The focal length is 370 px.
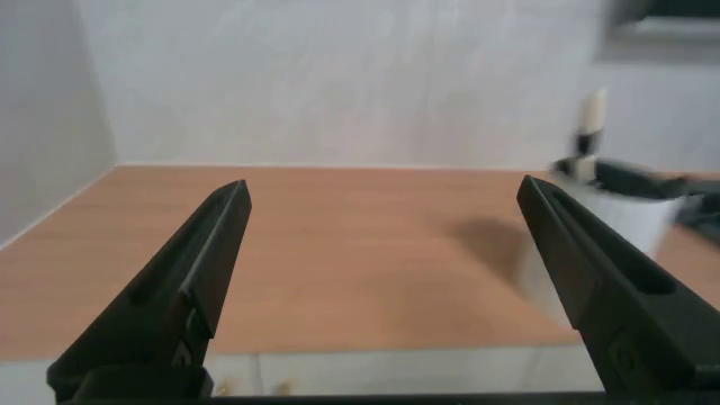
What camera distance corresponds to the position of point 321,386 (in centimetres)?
50.5

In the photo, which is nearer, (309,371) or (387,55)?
(309,371)

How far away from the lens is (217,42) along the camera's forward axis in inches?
32.41

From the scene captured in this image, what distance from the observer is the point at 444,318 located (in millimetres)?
485

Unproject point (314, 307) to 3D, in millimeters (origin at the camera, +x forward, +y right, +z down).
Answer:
(493, -59, 138)

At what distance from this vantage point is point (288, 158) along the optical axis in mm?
968

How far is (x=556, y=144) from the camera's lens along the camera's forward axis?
1.015 metres

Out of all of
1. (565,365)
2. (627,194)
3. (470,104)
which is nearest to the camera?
(627,194)

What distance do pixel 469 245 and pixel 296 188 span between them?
40.7 cm

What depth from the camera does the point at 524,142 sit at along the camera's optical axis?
100.2 cm

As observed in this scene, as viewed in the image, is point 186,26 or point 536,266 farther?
point 186,26

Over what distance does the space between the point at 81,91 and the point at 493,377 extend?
0.971m

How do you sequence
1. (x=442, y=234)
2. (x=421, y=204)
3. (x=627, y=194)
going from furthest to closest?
(x=421, y=204)
(x=442, y=234)
(x=627, y=194)

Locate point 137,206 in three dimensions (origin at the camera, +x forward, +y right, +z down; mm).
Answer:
(732, -443, 2)

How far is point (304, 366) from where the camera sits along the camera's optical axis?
18.92 inches

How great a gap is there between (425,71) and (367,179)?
299 millimetres

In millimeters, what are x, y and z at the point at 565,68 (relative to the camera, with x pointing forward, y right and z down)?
(913, 525, -348)

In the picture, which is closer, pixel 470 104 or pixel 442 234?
pixel 442 234

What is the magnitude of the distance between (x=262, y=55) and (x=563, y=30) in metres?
0.720

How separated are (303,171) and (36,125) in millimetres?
533

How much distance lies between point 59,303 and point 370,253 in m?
0.445

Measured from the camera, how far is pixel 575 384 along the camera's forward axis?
0.558 metres

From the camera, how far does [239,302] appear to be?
0.497 m
